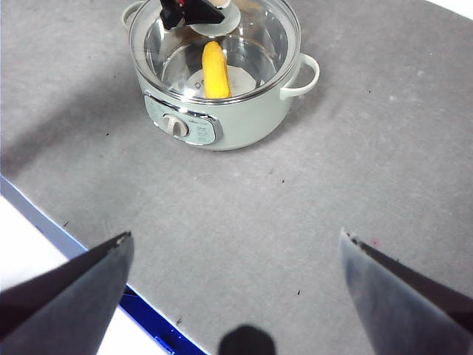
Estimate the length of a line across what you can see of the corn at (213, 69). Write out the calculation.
Actual size ≈ 3.8 cm
Opposite edges: (203, 71), (227, 68)
Apparent size = √((227 - 203)² + (71 - 68)²) = 24 px
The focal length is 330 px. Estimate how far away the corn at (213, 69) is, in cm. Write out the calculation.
Distance = focal length · actual size / apparent size = 330 · 3.8 / 24 = 52.2 cm
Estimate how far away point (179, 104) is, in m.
0.430
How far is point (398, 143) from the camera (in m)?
0.551
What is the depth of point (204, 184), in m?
0.520
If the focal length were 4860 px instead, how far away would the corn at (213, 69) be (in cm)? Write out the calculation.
Distance = focal length · actual size / apparent size = 4860 · 3.8 / 24 = 769.5 cm
